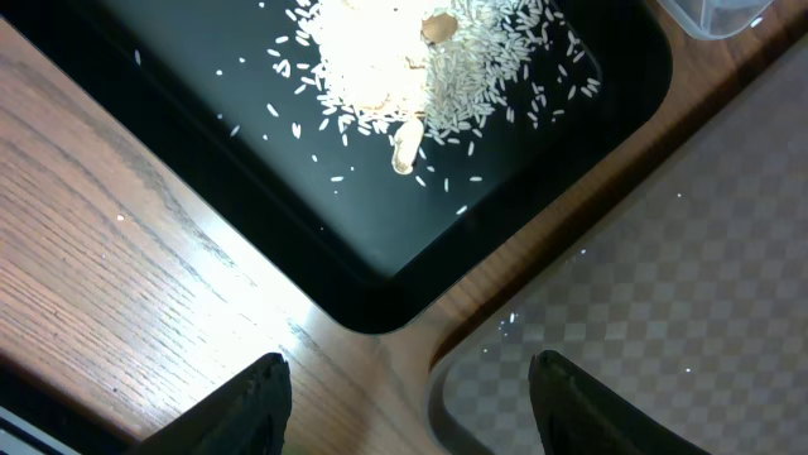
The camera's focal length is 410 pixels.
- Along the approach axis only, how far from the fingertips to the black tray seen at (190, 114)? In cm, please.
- 13.4 centimetres
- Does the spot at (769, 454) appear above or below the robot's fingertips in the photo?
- below
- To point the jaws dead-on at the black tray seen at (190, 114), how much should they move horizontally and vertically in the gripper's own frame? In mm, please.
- left by 107 millimetres, then up by 34 millimetres
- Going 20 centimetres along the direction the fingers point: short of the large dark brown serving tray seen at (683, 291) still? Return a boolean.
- false
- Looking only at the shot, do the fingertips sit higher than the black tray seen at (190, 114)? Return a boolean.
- false
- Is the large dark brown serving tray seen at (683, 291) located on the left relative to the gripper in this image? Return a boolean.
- false
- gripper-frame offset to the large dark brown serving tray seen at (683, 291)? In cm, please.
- right by 16.2 centimetres, then down by 6.6 centimetres, then forward by 12.7 centimetres
